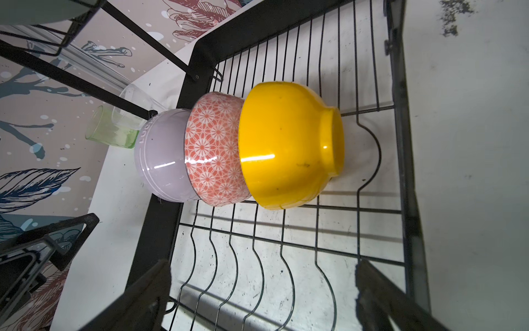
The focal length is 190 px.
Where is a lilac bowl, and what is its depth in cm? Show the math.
Position in the image: (158, 149)
Endpoints: (160, 113), (169, 200)
Size in pixels = sqrt((169 - 160)**2 + (200 - 113)**2) = 87 px
Actual size ~ 9.5 cm
Depth = focal length * actual size / size in pixels = 190 * 9.5 / 87 = 20.7 cm
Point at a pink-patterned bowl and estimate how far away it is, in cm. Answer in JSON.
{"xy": [212, 129], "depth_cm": 15.6}
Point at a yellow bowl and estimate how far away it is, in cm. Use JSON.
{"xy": [291, 130], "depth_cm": 12.7}
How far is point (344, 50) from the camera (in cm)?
23.5
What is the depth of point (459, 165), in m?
0.154
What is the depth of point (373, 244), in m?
0.169
